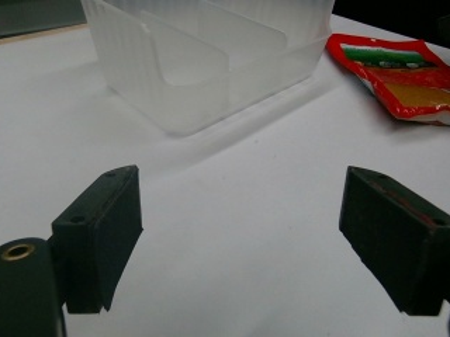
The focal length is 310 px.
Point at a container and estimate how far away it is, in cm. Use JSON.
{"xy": [208, 56], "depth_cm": 25.9}
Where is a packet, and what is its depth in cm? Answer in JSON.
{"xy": [428, 84], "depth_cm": 34.7}
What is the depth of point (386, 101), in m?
0.29
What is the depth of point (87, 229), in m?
0.07
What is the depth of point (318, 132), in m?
0.28
